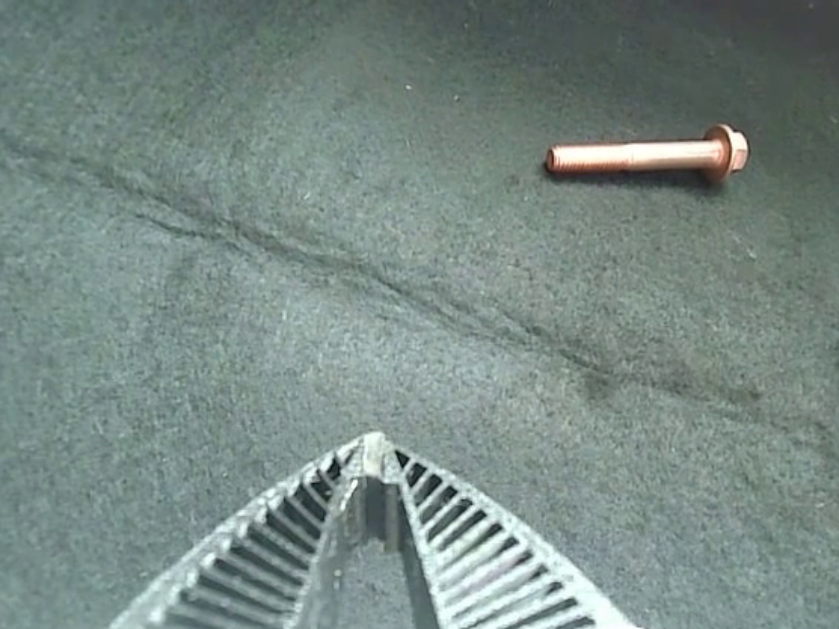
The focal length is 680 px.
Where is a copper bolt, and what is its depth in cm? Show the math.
Pixel: (645, 154)
Edge pixels: (554, 173), (748, 148)
Size in pixels = √((748 − 554)² + (173 − 148)²) = 196 px
True size ≈ 6.8 cm
Depth = focal length × true size / size in pixels = 680 × 6.8 / 196 = 23.6 cm
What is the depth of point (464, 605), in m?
0.088
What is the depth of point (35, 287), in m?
0.174
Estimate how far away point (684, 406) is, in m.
0.207
